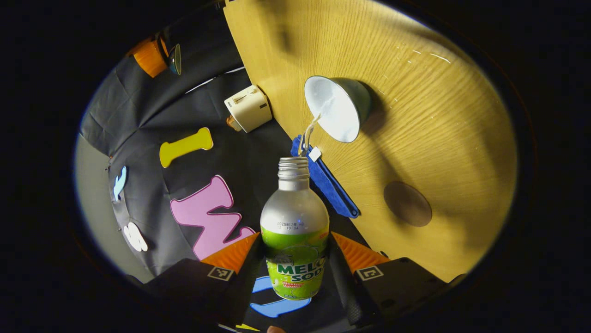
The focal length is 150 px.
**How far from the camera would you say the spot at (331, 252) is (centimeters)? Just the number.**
10.8

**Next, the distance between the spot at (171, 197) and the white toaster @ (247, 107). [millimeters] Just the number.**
461

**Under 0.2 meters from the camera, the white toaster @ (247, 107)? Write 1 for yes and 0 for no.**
0

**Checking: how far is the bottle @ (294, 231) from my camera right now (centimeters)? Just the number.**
9.8

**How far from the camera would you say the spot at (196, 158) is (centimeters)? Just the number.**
47.2

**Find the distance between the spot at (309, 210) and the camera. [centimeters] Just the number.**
10.5

